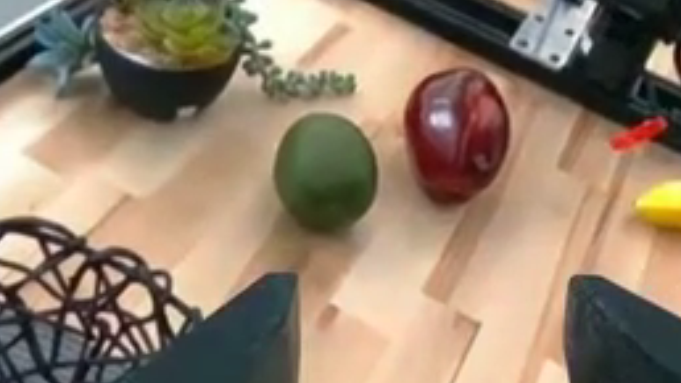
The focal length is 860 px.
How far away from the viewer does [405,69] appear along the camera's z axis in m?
0.716

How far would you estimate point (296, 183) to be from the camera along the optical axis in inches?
21.01

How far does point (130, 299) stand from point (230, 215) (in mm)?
91

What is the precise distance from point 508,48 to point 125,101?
34.1cm

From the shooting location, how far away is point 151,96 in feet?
1.876

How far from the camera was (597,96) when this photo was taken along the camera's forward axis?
0.734 m

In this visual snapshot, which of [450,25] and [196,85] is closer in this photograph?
[196,85]

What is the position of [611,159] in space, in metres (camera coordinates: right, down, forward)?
(0.222, -0.026, 0.696)

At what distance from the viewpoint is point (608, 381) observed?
0.303 feet

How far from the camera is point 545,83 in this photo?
2.447 ft

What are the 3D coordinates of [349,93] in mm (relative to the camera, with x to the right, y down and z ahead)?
(8, -78, 674)

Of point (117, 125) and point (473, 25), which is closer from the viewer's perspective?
point (117, 125)

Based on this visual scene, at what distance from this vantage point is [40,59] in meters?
0.601

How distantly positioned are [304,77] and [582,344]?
576mm

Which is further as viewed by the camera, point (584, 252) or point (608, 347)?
point (584, 252)

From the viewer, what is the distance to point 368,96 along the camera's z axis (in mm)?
680

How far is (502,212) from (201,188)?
0.216 metres

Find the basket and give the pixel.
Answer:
(48, 265)
